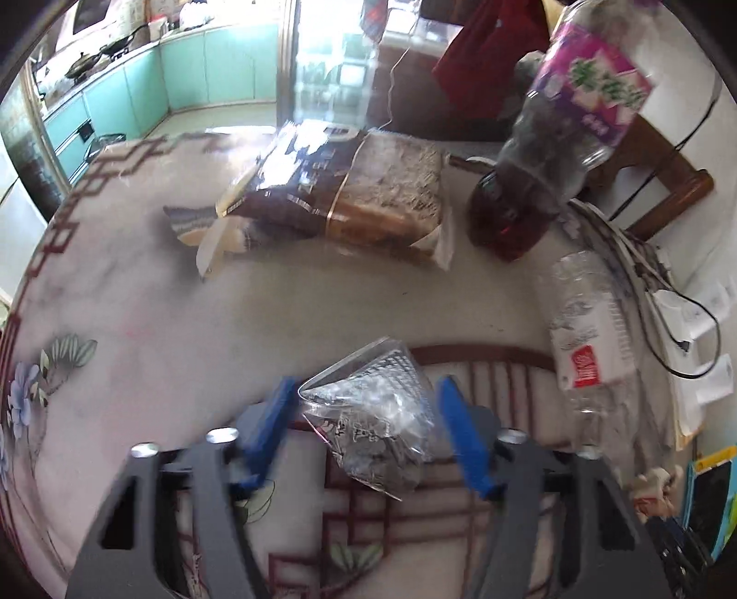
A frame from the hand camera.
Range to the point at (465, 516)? Approximately 5 in
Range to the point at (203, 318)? Approximately 6 in
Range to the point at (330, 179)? Approximately 6 in
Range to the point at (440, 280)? Approximately 7 in
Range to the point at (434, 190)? Approximately 7 in
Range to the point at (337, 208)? Approximately 6 in
